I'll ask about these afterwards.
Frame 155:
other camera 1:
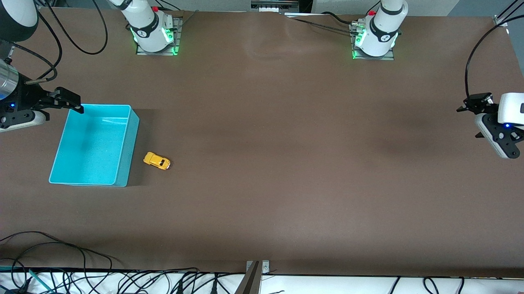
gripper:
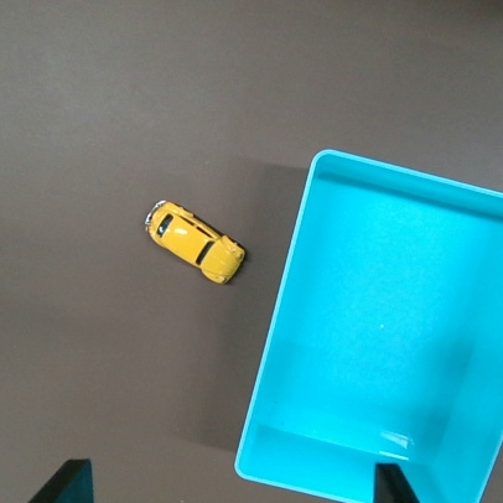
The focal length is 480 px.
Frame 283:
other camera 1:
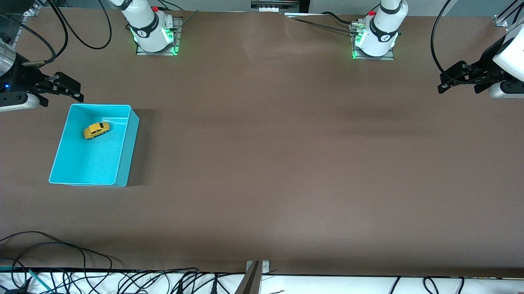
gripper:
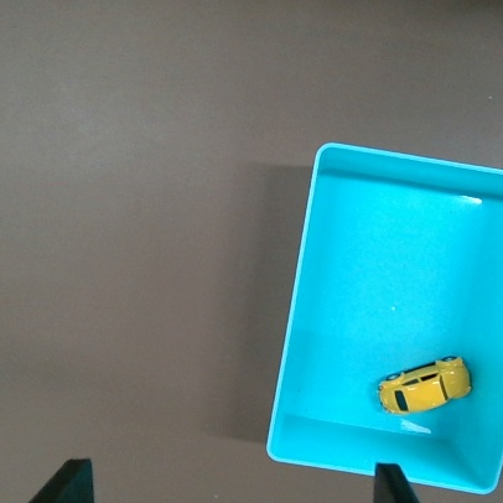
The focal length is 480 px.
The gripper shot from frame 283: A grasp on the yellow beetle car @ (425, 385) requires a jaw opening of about 0.048 m.
